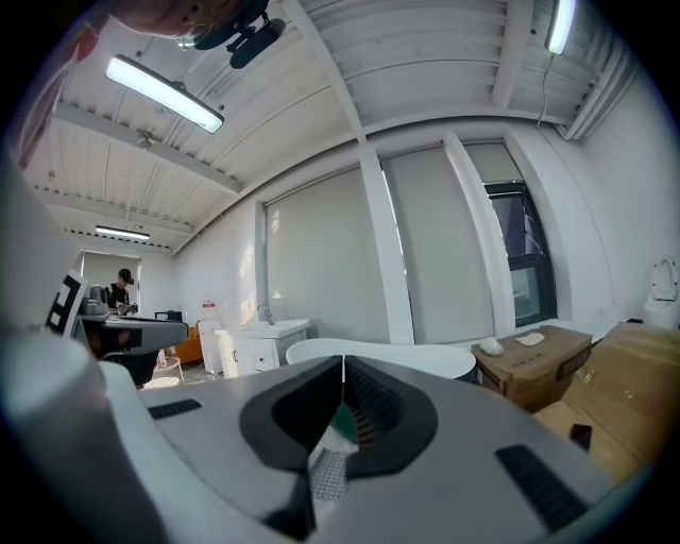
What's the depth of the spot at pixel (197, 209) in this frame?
The spot at pixel (197, 209) sits about 2.37 m away.
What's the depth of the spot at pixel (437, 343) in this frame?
The spot at pixel (437, 343) sits about 1.32 m away.
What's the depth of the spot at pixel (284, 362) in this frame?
The spot at pixel (284, 362) sits about 1.25 m away.
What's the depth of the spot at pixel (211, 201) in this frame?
The spot at pixel (211, 201) sits about 2.28 m away.
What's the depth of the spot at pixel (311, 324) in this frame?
The spot at pixel (311, 324) sits about 1.81 m away.
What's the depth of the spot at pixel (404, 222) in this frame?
The spot at pixel (404, 222) sits about 1.52 m away.
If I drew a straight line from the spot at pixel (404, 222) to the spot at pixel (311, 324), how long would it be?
I'd say 1.50 m.
